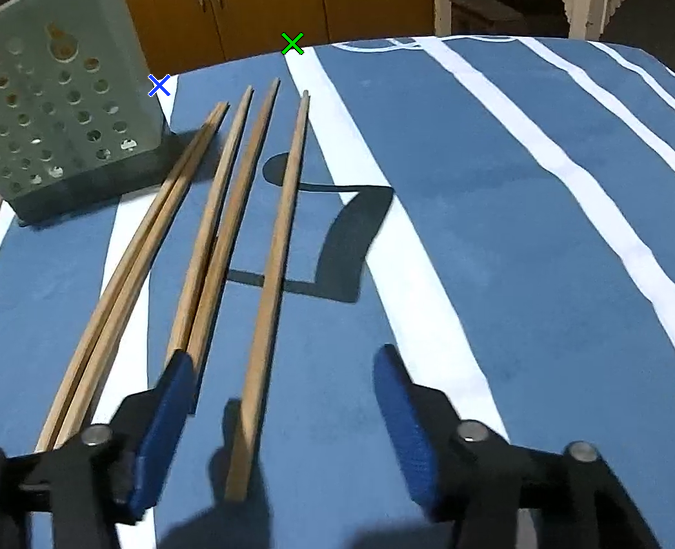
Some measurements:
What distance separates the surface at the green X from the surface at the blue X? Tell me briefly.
My estimate is 113.7 centimeters.
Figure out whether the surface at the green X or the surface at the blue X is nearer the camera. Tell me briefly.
The surface at the blue X is nearer.
